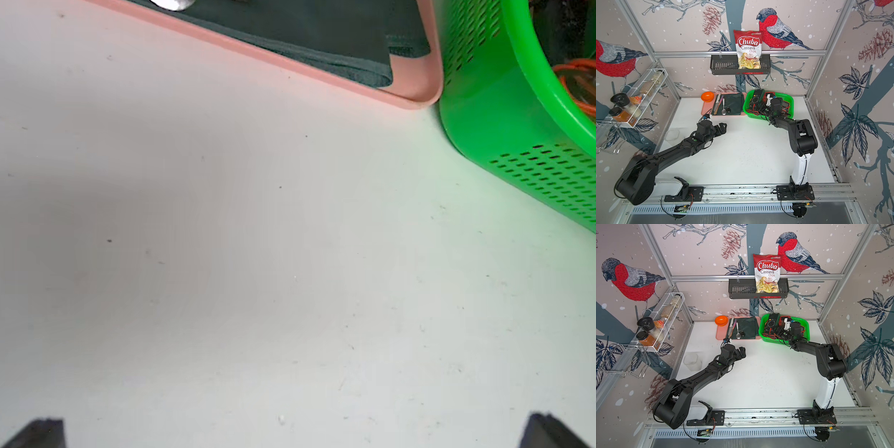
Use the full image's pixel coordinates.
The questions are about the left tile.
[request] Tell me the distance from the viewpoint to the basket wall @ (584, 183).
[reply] ~12.0 in
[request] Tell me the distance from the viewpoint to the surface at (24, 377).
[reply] ~7.1 in
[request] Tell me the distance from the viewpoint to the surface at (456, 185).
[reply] ~12.8 in
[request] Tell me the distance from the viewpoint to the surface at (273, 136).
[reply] ~10.2 in
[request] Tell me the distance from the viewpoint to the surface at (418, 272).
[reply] ~11.3 in
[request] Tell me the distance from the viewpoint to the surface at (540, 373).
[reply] ~12.4 in
